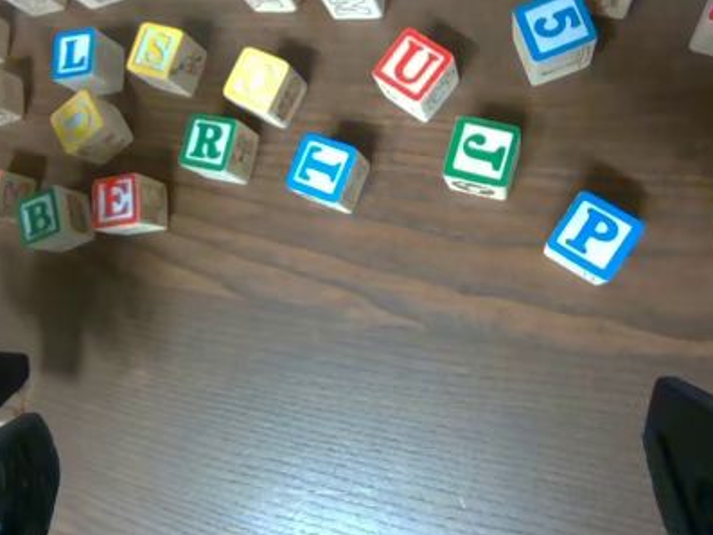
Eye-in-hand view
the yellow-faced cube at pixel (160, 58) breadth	41 mm
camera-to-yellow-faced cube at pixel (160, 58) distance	333 mm
